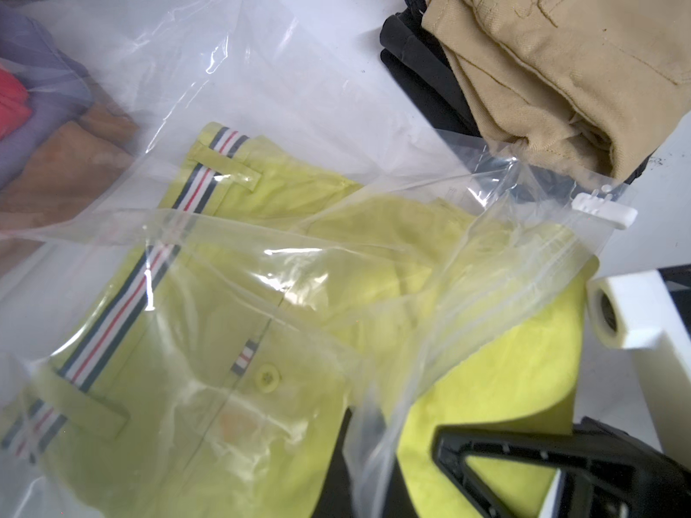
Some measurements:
Question: distance from camera to the spot at pixel (324,17)?
Options: 307 mm | 759 mm | 483 mm
Answer: 307 mm

Question: Estimate the distance between the camera and the spot at pixel (481,37).
Options: 136 mm | 84 mm | 358 mm | 221 mm
Answer: 221 mm

Question: In this photo, does the spot at pixel (666,331) lie less than 200 mm from the point the shot was taken from?
Options: Yes | No
Answer: Yes

